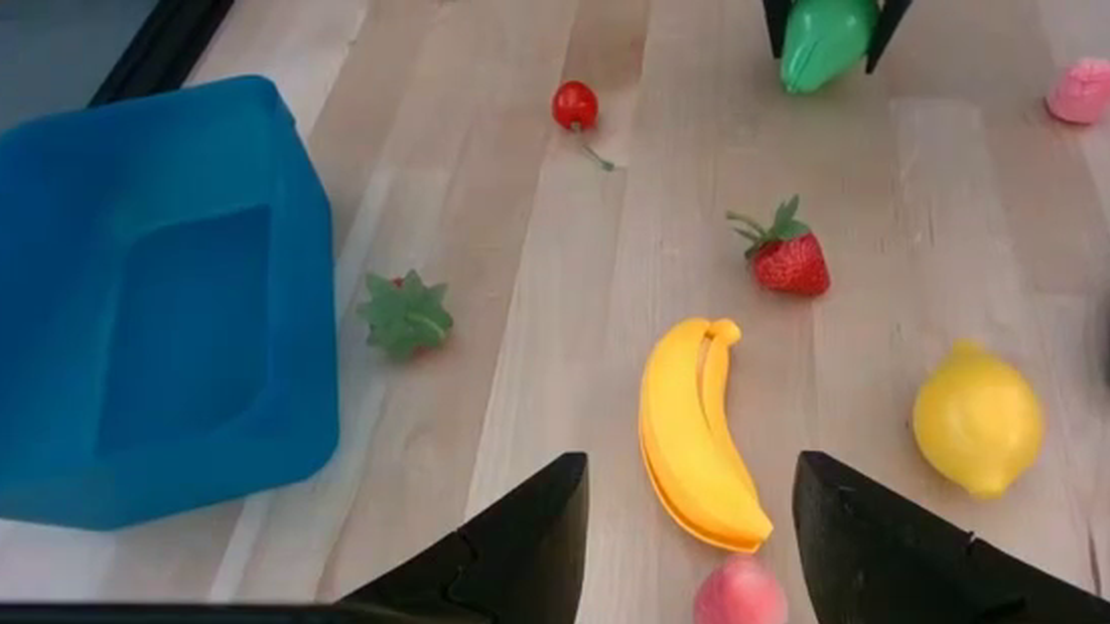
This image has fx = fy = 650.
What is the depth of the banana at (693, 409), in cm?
25.5
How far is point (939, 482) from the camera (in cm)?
25.3
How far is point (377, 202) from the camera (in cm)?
34.6
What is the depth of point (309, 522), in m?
0.258
